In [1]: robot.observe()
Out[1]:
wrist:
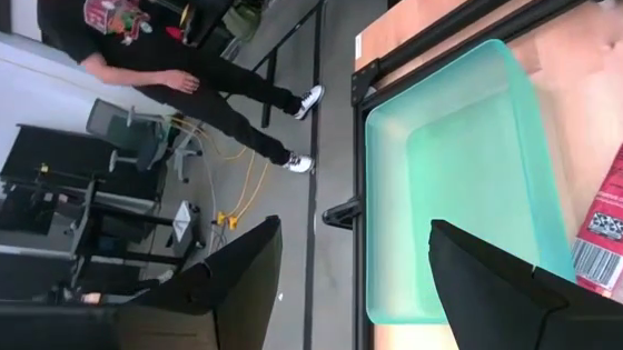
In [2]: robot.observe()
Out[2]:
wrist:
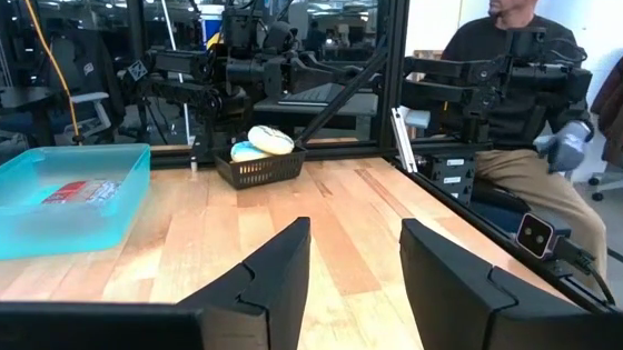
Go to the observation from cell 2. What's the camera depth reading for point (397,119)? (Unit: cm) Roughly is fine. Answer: I'd estimate 77 centimeters.
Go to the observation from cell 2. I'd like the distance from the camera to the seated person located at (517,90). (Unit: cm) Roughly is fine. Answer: 81 centimeters from the camera.
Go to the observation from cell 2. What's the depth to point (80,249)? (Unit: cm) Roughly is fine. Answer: 44 centimeters or so.
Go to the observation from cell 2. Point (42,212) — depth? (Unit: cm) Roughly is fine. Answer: It's roughly 41 centimeters from the lens.
